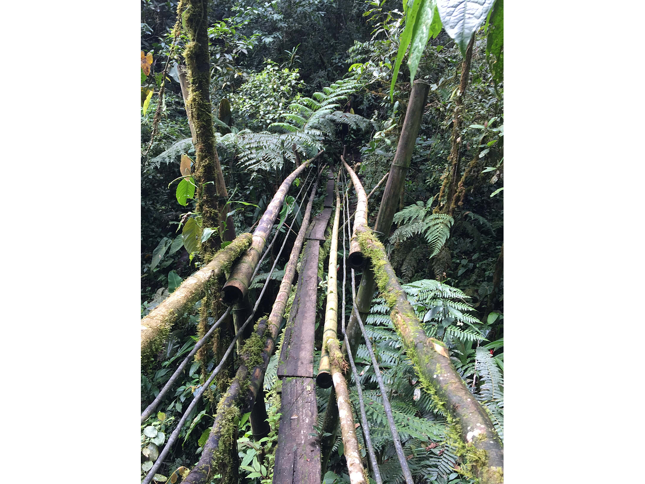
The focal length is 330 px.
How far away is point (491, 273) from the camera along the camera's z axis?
3.07 meters

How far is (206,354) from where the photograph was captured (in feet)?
6.13

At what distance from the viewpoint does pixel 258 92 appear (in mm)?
5027

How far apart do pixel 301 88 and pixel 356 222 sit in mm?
5418

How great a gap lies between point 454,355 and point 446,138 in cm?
215

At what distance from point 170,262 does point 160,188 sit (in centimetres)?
130

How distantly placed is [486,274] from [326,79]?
224 inches

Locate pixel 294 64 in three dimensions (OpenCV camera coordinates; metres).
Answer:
(-0.60, -3.82, 7.13)

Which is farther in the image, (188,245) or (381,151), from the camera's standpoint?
(381,151)

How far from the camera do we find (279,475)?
116cm

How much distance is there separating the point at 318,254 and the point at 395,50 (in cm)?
223

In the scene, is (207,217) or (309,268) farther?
(309,268)

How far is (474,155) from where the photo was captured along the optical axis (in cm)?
273

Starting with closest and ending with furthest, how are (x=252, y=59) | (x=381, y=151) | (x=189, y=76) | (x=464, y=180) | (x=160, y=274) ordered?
(x=189, y=76) < (x=464, y=180) < (x=381, y=151) < (x=160, y=274) < (x=252, y=59)

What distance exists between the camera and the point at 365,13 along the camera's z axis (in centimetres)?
386

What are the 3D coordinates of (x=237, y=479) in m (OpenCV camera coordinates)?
(-0.32, 0.90, 1.25)

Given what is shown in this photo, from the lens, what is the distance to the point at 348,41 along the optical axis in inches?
284

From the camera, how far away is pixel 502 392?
1.68 metres

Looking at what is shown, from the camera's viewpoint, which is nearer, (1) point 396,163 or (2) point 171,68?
(1) point 396,163

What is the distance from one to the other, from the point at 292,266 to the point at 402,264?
49.3 inches

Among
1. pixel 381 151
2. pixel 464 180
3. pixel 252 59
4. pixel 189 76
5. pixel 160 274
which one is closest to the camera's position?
pixel 189 76

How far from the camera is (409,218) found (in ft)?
10.7

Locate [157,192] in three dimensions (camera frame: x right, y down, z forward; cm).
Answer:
(-268, -81, 536)
